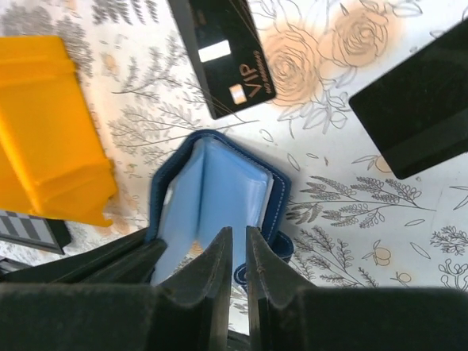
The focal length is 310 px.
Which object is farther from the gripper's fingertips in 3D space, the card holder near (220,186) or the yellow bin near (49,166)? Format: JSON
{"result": "yellow bin"}
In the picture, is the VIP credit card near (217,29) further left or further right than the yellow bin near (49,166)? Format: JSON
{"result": "right"}
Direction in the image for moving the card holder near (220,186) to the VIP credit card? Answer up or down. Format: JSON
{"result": "up"}
